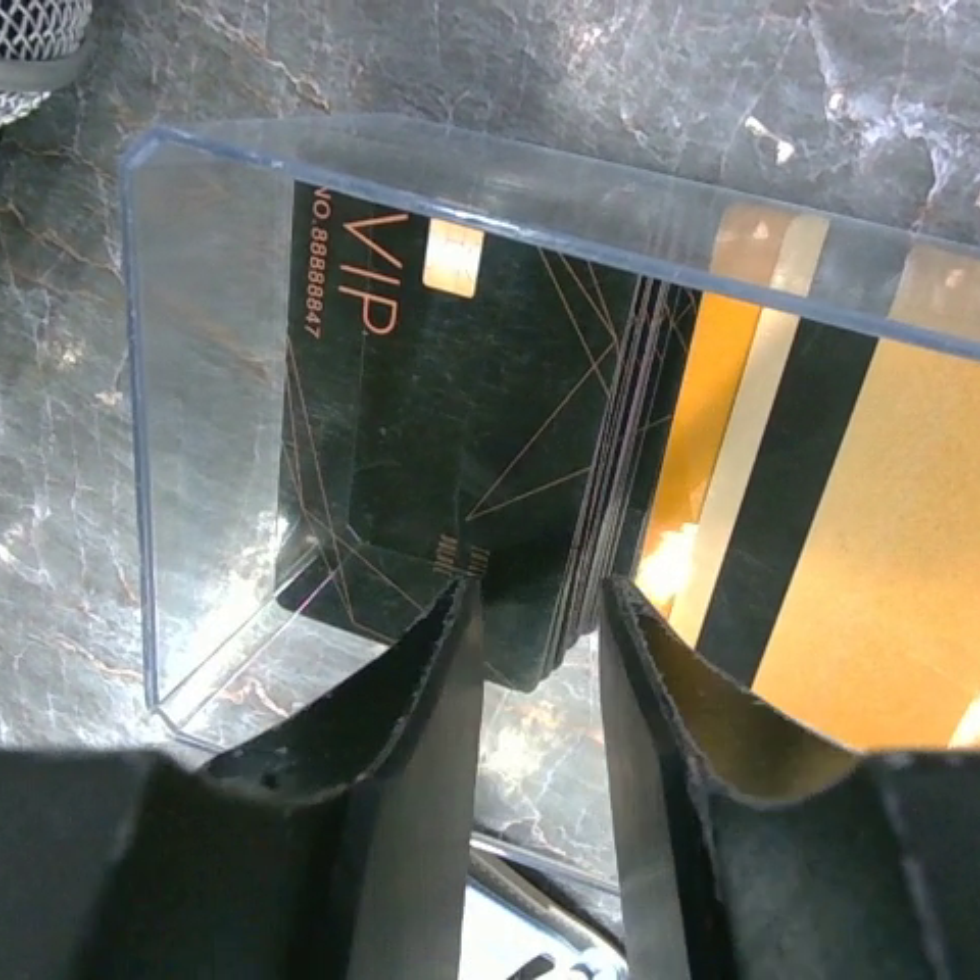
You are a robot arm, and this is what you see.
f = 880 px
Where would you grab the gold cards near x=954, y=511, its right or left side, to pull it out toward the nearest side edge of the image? right
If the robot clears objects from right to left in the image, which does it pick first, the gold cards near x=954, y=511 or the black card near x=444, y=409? the gold cards
